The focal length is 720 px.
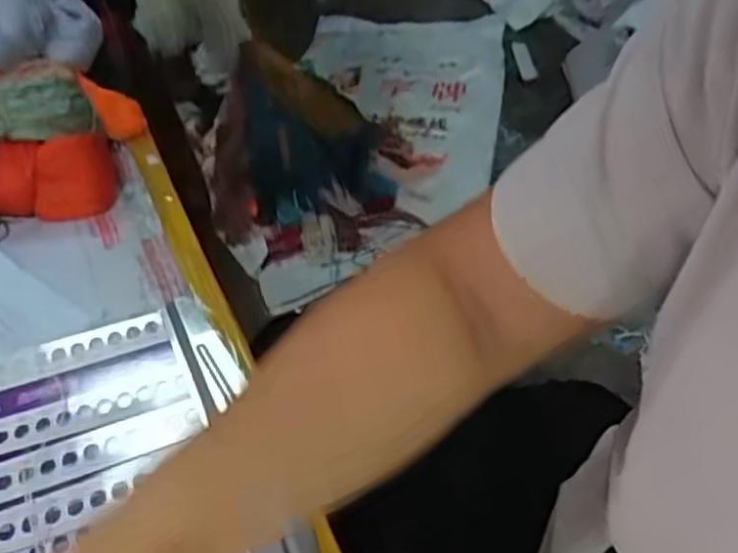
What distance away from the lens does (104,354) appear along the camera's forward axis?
0.516 meters

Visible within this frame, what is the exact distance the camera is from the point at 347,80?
1.704 metres

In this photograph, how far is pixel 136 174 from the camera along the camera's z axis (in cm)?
66.3

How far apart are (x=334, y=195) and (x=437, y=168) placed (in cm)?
24.3

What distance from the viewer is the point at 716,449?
258mm

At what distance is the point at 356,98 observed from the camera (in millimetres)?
1673

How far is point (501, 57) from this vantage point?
1.698 m

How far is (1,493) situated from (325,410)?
25.0cm

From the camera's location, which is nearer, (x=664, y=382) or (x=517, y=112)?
(x=664, y=382)

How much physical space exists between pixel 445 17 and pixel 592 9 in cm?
39.2

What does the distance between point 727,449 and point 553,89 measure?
1.569 m

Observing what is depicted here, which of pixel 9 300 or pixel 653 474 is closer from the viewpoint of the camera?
pixel 653 474

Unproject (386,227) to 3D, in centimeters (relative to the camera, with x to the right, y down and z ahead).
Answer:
(3.4, -9.8, 141.8)

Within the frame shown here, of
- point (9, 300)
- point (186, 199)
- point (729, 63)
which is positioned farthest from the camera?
point (186, 199)

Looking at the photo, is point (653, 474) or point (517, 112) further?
point (517, 112)

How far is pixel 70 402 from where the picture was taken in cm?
48.4

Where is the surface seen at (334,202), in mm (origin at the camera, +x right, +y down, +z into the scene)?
(-66, -142, 1374)

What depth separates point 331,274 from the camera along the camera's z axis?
136.6 cm

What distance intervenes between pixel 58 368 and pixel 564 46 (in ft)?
4.990

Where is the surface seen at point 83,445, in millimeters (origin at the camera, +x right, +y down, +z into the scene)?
(-184, 109, 458)

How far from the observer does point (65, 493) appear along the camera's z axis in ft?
1.435

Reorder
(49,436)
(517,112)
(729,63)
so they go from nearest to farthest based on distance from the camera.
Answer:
1. (729,63)
2. (49,436)
3. (517,112)

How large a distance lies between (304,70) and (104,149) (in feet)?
3.293
